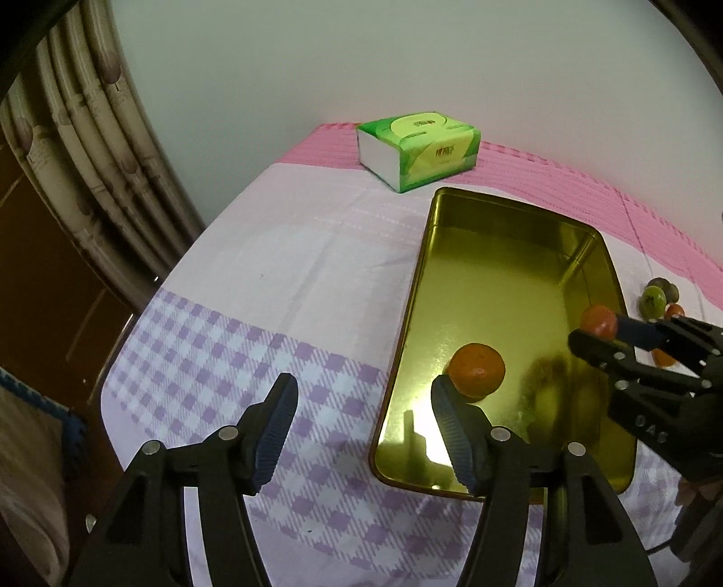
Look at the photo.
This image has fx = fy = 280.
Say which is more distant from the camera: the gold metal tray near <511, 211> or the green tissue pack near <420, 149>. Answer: green tissue pack
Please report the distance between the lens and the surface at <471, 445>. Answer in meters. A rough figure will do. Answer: 0.07
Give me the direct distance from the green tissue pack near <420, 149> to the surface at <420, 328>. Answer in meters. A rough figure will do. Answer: 0.20
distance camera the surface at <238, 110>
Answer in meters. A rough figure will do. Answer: 0.48
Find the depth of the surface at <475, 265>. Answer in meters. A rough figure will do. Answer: 0.23
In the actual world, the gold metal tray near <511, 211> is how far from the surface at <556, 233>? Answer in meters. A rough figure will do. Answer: 0.05
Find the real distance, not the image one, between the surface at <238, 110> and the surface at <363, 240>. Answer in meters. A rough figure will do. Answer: 0.53
